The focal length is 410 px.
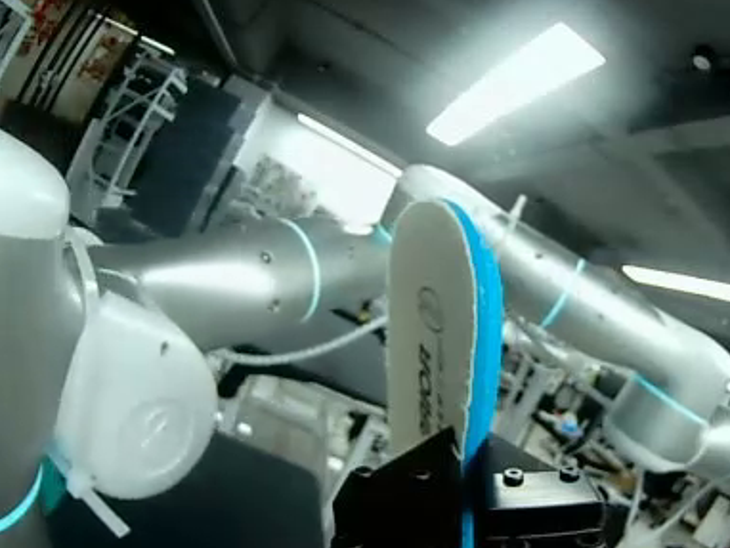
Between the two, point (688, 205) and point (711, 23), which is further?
point (688, 205)

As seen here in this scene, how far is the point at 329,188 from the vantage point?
4.858 metres

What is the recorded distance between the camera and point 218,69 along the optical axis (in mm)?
4426

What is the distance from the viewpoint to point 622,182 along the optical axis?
2.817 m

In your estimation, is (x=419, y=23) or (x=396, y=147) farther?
(x=396, y=147)

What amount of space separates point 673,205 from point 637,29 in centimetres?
168.5

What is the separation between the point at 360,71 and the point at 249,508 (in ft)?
13.895

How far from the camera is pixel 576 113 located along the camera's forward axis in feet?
8.326

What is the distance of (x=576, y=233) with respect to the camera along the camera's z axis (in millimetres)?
4223

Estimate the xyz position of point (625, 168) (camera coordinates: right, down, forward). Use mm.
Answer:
(2009, -874, 2634)

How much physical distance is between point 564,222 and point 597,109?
2003 mm

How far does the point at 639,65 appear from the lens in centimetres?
175.3

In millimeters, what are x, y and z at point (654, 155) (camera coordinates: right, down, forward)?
(2026, -905, 2276)

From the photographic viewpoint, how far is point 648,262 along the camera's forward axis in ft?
11.892

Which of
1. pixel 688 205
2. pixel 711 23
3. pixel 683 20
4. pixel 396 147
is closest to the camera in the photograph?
pixel 711 23

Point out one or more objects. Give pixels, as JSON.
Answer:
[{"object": "insole", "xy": [432, 375]}]

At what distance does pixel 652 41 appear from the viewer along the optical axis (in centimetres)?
152.9

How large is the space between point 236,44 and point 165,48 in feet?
2.922
